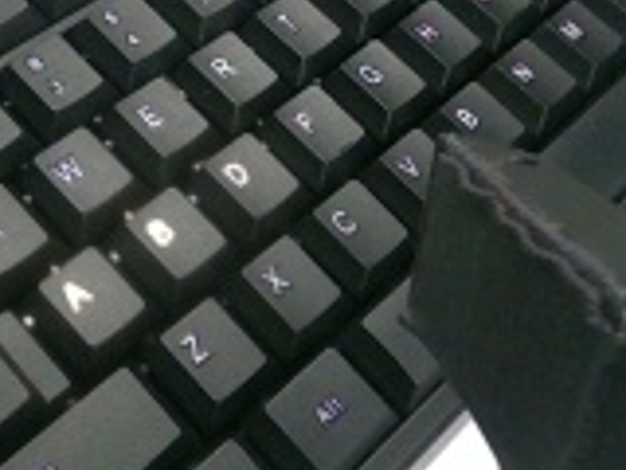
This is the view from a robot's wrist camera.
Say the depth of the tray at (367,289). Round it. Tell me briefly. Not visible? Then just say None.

None

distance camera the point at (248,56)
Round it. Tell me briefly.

Close to 17 centimetres.

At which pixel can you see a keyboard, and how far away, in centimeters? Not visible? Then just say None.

(232,174), 15 centimetres

